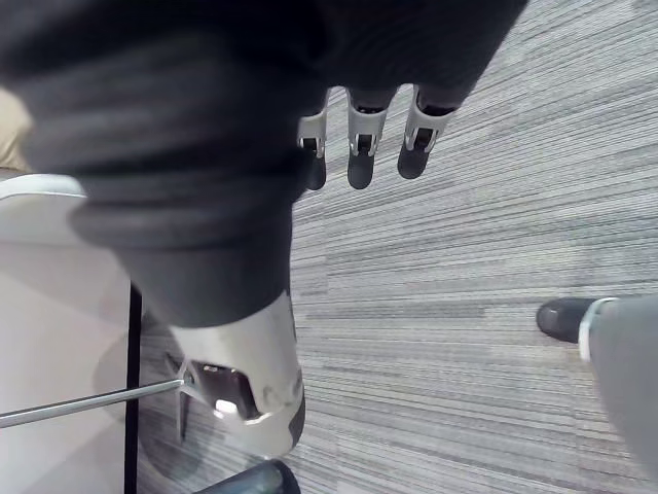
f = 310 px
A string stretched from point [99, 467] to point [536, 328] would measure 164.5 cm.
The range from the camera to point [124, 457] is 133.2 cm.
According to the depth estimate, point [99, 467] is 125.6 cm from the camera.
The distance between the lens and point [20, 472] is 106.8 cm.
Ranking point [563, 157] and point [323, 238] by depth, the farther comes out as point [323, 238].
